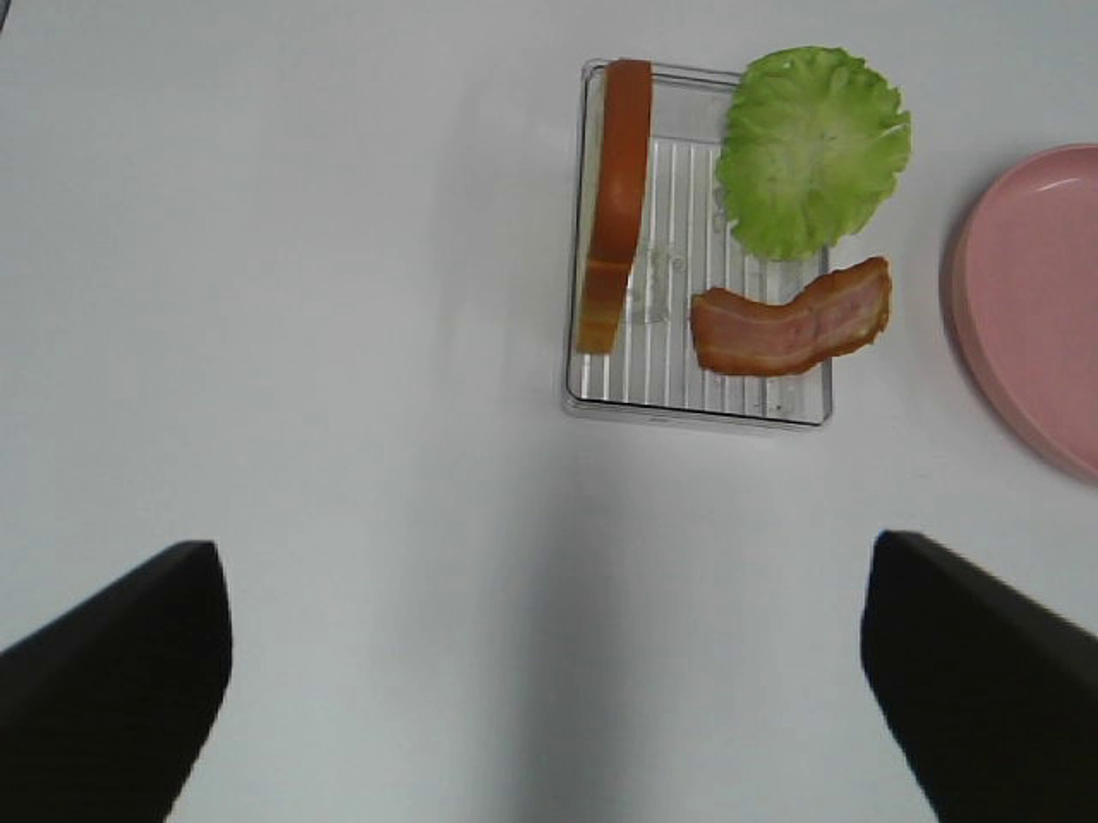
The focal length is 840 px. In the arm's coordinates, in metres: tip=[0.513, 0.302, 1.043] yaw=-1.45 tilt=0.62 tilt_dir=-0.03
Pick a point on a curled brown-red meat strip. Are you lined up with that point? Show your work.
Curled brown-red meat strip: at (745, 335)
Where the gripper would land if it went straight down: (462, 589)
Offset right in the picture ~ 0.150 m
Offset up in the picture ~ 0.138 m
Picture right, in the arm's axes = (cos(yaw), sin(yaw)) = (cos(-1.45), sin(-1.45)) = (0.121, -0.993)
Picture up, in the arm's axes = (-sin(yaw), cos(yaw)) = (0.993, 0.121)
Move = offset right * picture right + offset up * picture up = 0.150 * (0.121, -0.993) + 0.138 * (0.993, 0.121) = (0.155, -0.132) m
New position = tip + move = (0.513, 0.302) + (0.155, -0.132) = (0.668, 0.170) m
Length of the move = sqrt(0.155**2 + (-0.132)**2) = 0.204 m
Lined up (within 0.02 m)? 0.204 >= 0.02, so no
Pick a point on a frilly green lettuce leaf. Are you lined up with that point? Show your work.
Frilly green lettuce leaf: at (817, 141)
Where the gripper would land if it went straight down: (462, 589)
Offset right in the picture ~ 0.176 m
Offset up in the picture ~ 0.231 m
Picture right, in the arm's axes = (cos(yaw), sin(yaw)) = (cos(-1.45), sin(-1.45)) = (0.121, -0.993)
Picture up, in the arm's axes = (-sin(yaw), cos(yaw)) = (0.993, 0.121)
Move = offset right * picture right + offset up * picture up = 0.176 * (0.121, -0.993) + 0.231 * (0.993, 0.121) = (0.251, -0.147) m
New position = tip + move = (0.513, 0.302) + (0.251, -0.147) = (0.764, 0.155) m
Length of the move = sqrt(0.251**2 + (-0.147)**2) = 0.291 m
Lined up (within 0.02 m)? 0.291 >= 0.02, so no
